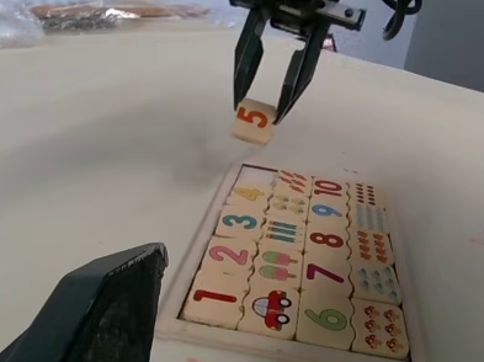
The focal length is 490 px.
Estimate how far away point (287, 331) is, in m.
0.229
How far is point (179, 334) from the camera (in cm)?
21.9
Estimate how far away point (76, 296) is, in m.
0.069
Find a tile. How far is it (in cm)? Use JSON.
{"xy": [325, 312], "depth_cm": 24.6}
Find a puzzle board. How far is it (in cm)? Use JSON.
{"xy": [290, 273], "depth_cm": 26.8}
